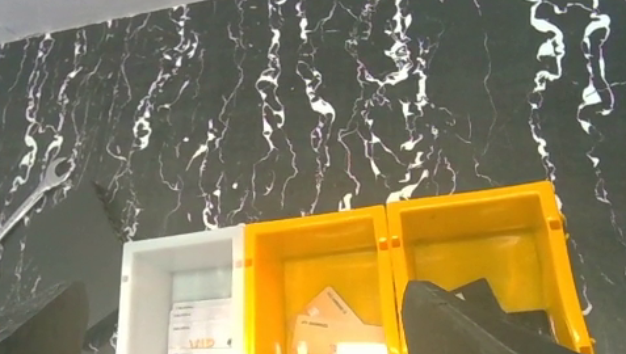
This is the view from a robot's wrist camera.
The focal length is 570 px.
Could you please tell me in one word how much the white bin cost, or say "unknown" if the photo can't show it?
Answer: Unknown
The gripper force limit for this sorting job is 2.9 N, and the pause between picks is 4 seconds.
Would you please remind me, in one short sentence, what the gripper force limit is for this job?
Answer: The gripper force limit is 2.9 N.
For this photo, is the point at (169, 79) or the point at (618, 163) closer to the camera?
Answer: point at (618, 163)
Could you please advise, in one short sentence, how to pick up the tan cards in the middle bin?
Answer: Grip them gently by the edges so they don't bend.
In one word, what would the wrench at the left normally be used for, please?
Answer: Tightening
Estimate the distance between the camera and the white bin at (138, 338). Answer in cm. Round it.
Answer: 49
